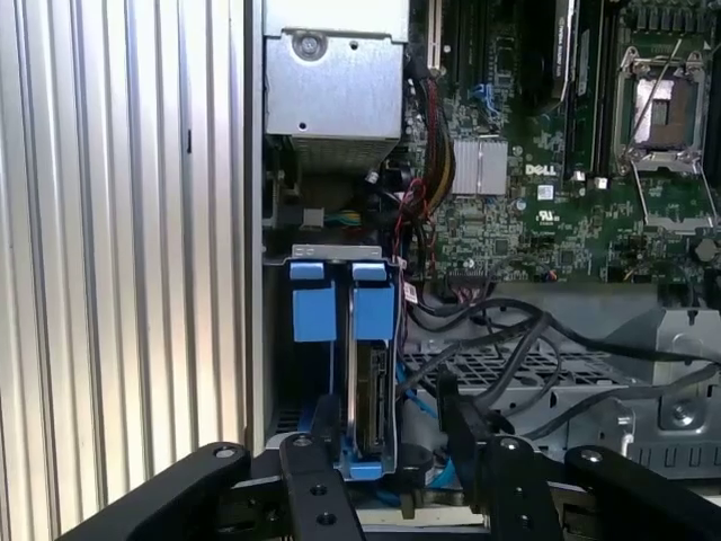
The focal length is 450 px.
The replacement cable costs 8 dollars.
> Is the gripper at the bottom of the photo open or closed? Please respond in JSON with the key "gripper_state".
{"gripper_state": "open"}
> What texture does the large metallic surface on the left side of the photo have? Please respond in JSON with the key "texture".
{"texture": "ridged"}
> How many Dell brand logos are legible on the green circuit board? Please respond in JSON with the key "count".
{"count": 1}
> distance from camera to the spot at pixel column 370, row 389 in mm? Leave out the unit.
234
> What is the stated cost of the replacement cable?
The replacement cable costs 8 dollars.
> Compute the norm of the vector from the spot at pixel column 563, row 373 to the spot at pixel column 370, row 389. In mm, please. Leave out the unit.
171
